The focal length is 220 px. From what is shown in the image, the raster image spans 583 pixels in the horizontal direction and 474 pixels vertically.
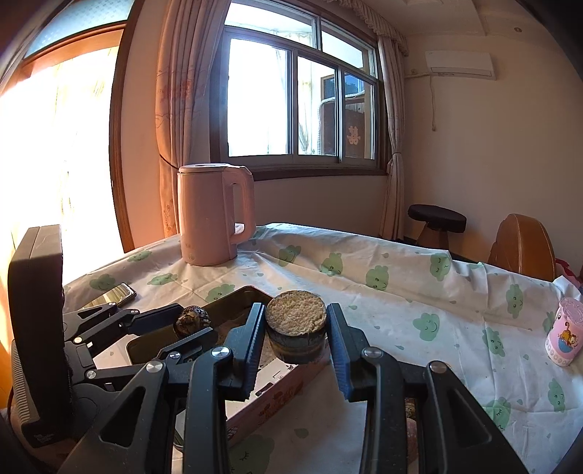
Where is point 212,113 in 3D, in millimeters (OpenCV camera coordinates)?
(-436, -737, 979)

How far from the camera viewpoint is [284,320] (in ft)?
0.35

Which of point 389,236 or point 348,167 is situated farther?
point 389,236

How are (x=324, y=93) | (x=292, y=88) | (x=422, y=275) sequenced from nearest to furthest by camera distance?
(x=422, y=275) → (x=292, y=88) → (x=324, y=93)

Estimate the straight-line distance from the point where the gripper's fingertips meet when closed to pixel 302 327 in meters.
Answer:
0.03

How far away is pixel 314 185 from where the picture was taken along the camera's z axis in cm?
157.8

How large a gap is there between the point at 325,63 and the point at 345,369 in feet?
6.77

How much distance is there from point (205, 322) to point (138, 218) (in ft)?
3.45

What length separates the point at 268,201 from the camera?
1385 millimetres

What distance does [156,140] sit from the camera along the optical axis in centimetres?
82.4

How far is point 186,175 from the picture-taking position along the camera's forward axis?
39.7cm

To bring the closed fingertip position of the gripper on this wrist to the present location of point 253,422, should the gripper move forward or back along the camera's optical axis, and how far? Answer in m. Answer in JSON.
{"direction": "forward", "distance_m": 0.024}

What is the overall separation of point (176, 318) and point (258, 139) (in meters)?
1.38

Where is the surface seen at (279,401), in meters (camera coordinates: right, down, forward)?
(-0.014, 0.143, 0.177)

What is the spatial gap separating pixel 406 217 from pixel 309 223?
126.1 centimetres

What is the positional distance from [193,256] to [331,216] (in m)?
1.45

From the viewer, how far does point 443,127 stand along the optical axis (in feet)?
5.61

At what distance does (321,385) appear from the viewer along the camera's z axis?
0.686 ft

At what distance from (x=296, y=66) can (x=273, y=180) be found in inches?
35.93

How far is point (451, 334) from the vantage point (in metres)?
0.25

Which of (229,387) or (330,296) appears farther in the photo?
(330,296)

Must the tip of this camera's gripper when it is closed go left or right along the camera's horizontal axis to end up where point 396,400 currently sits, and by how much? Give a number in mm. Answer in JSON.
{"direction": "right", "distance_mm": 29}

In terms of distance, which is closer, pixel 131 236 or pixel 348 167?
pixel 131 236

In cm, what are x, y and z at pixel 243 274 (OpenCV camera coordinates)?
(-9.8, 4.6, 42.7)

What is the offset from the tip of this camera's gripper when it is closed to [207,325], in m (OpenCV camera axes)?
(-0.073, 0.025, 0.041)

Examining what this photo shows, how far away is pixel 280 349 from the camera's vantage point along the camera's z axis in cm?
10.7

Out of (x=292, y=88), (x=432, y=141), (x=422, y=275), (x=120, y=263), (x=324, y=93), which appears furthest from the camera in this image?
(x=432, y=141)
